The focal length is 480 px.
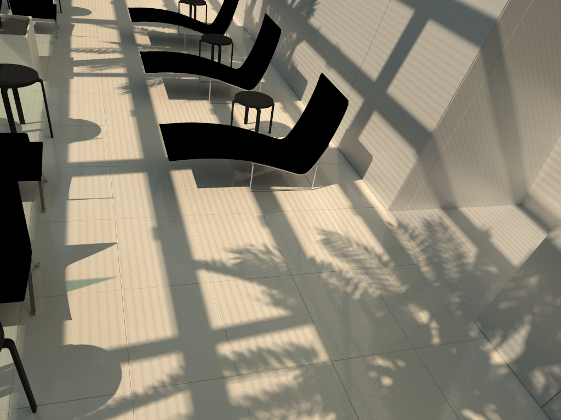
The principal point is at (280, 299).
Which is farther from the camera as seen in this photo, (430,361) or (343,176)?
(343,176)

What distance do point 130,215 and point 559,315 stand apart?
14.0ft

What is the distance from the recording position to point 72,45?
343 inches

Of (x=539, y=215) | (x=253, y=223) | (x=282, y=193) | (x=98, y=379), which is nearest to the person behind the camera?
(x=98, y=379)

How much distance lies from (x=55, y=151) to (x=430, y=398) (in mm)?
5237

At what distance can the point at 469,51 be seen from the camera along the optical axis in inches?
196

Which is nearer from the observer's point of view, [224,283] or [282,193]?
[224,283]

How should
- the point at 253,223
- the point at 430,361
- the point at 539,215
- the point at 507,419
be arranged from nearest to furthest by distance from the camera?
the point at 507,419 < the point at 430,361 < the point at 253,223 < the point at 539,215

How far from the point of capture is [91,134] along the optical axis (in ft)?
20.9

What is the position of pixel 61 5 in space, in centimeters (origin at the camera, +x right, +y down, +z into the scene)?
(-477, -638, 1038)

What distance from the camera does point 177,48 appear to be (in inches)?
370

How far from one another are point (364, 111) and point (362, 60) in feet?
2.55

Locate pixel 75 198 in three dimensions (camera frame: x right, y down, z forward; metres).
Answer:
(-2.27, -1.11, 5.28)

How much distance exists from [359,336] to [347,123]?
3.93 m

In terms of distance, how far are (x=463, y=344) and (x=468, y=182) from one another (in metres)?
2.61

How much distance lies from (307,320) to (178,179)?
2.67 meters

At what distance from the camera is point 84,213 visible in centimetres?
511

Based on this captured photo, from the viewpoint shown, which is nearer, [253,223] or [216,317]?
[216,317]

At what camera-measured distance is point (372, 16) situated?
21.6ft

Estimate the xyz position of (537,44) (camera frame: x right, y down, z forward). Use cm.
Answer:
(270, -268, 501)

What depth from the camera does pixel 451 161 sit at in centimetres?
578

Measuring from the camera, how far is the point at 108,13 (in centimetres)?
1044

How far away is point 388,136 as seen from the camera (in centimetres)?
611
